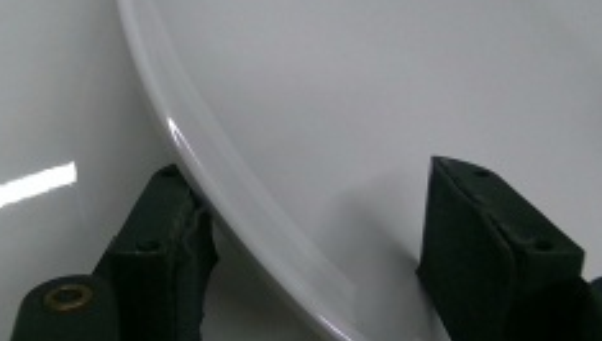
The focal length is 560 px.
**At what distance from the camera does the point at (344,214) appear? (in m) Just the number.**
0.10

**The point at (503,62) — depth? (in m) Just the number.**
0.17

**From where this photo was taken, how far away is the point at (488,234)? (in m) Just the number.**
0.08

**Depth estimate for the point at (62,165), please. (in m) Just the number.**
0.11

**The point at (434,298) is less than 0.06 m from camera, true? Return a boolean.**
false

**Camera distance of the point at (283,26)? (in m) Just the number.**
0.13

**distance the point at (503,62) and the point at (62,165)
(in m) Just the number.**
0.13

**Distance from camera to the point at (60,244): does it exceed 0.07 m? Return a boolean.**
true

